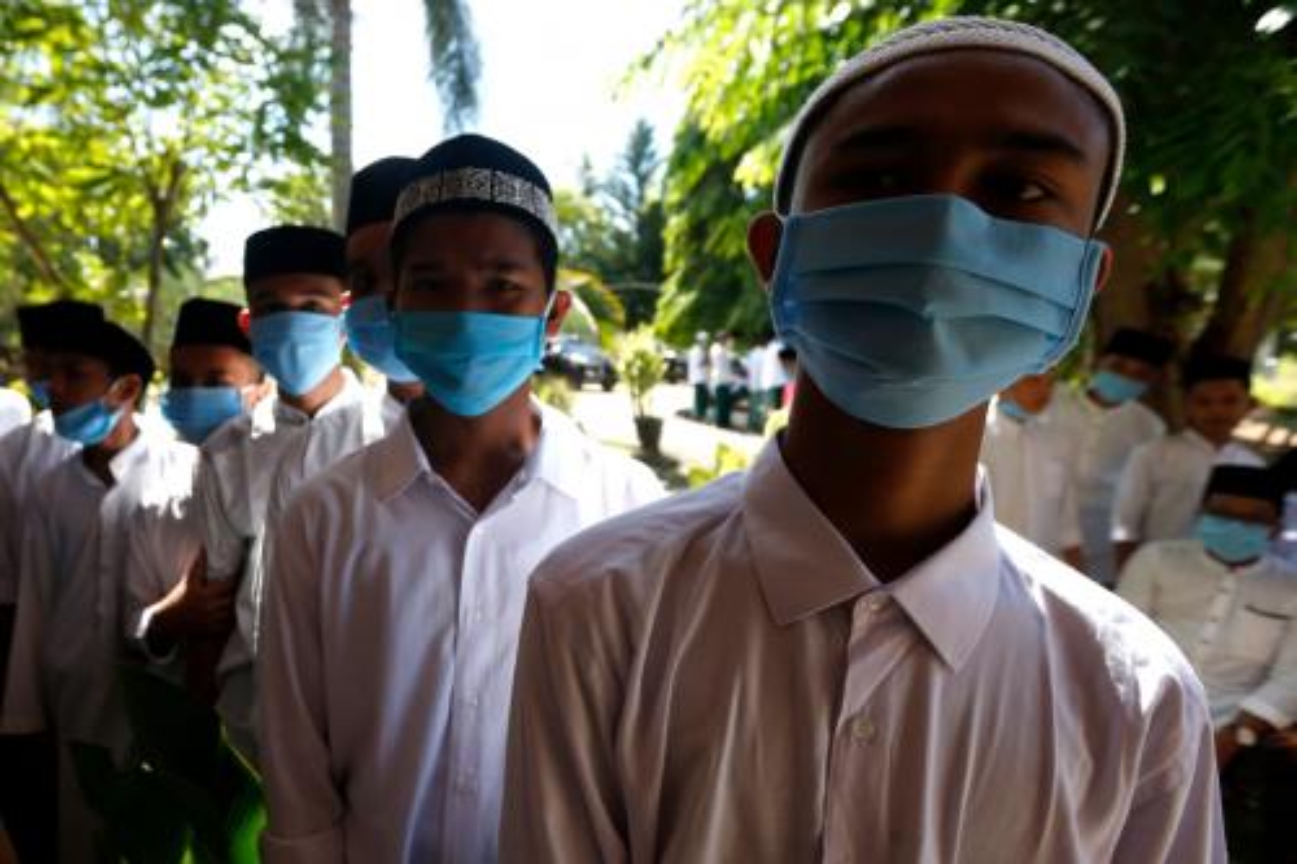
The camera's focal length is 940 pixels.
### Teleop here, how wide is the white prayer cap seen at [948, 42] so I can set the jaws? Measure in centimeters. Roughly is fine. Answer in JSON.
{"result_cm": 14}

### what depth is the face mask seen at [927, 304] at
Measure in centimeters. Roughly is fine. Answer in JSON.
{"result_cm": 46}

### Does the face mask seen at [927, 304] measure less than 39 cm from side to side? Answer in JSON.
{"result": true}

### So how far away from us is the white prayer cap seen at [948, 42] in this picture? Measure in centimeters. Roughly is fine. Answer in JSON.
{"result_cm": 45}

